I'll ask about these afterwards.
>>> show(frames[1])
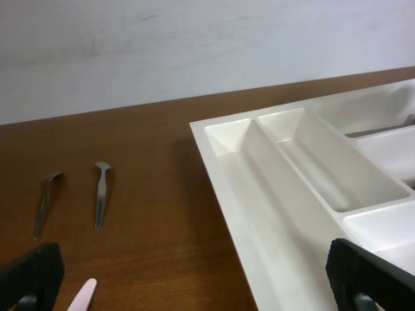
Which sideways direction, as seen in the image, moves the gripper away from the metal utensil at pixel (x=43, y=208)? right
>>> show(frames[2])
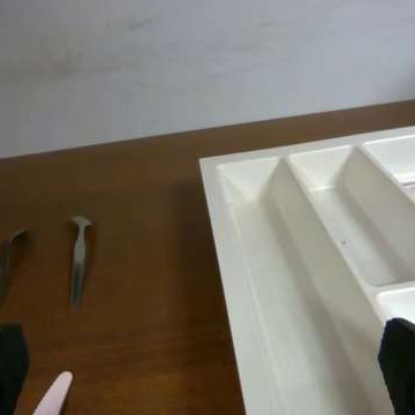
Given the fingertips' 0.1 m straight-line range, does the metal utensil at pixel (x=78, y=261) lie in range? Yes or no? no
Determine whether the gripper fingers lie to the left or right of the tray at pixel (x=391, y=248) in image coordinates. left
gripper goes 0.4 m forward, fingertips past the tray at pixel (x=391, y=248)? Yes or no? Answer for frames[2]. yes
